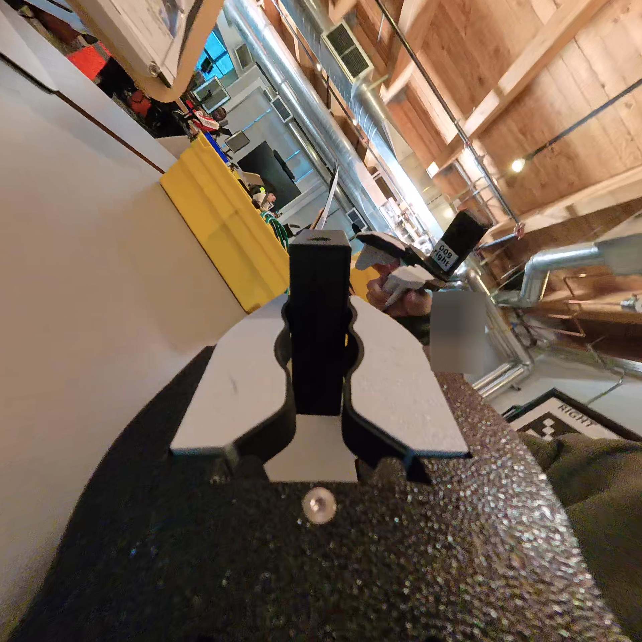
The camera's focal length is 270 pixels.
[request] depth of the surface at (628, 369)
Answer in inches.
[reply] about 107.6 inches
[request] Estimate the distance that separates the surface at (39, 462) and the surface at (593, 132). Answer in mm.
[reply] about 3676 millimetres
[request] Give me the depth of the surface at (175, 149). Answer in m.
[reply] about 2.877 metres
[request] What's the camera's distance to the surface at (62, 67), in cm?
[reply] about 36.9 centimetres
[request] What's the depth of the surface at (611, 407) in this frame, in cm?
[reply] about 267.6 centimetres
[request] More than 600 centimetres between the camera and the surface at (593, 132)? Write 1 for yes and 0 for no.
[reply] 0
